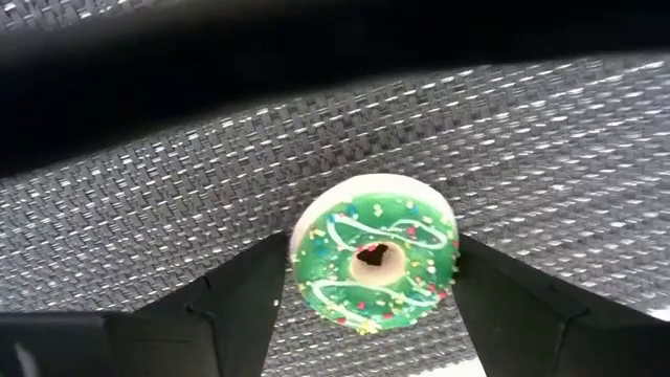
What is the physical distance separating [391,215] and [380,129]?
0.026 metres

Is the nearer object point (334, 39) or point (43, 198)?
point (334, 39)

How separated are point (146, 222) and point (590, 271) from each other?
15.5cm

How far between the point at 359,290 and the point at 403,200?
29 millimetres

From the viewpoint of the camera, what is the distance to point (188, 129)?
0.325 ft

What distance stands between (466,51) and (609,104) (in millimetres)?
45

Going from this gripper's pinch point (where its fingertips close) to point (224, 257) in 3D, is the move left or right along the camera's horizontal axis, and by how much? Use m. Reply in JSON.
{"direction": "left", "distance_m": 0.049}

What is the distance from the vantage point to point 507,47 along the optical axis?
0.292 feet

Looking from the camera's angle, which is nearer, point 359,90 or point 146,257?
point 359,90

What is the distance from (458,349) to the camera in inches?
5.34

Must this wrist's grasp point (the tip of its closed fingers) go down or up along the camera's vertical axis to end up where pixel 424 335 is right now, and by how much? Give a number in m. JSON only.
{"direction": "down", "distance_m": 0.037}

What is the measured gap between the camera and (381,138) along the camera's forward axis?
0.327 ft

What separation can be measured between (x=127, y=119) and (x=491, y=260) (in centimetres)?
10.7

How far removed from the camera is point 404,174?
4.11 inches

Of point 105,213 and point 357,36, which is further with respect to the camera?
point 105,213

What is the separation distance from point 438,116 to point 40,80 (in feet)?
0.367

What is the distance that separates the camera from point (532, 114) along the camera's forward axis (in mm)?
96

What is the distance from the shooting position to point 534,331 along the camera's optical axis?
6.5 centimetres

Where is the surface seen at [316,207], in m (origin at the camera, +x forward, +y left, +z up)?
(0.091, 0.006, -0.004)

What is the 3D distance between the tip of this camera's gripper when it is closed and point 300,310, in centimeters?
3.9

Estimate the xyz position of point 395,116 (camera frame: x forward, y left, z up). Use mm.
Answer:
(97, -17, 22)

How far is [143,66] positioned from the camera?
92mm

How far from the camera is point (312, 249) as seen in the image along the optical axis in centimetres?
9.2

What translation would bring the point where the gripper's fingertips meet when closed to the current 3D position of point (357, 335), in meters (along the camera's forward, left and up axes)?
(0.023, 0.002, -0.037)

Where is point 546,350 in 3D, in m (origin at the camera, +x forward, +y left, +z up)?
(0.062, -0.039, -0.029)
